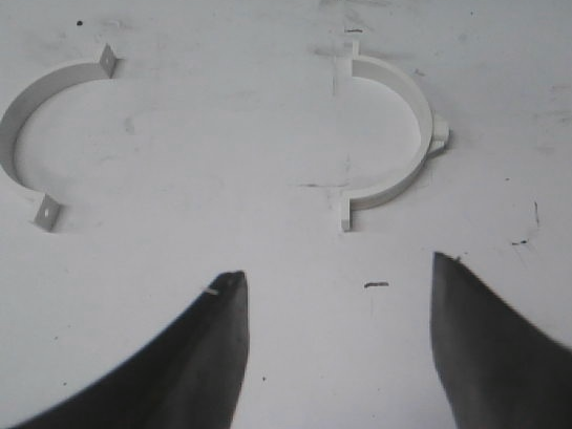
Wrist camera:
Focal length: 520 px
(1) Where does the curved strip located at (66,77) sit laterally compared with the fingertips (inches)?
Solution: 8.3 to the left
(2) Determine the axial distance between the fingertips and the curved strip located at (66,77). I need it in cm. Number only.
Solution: 30.3
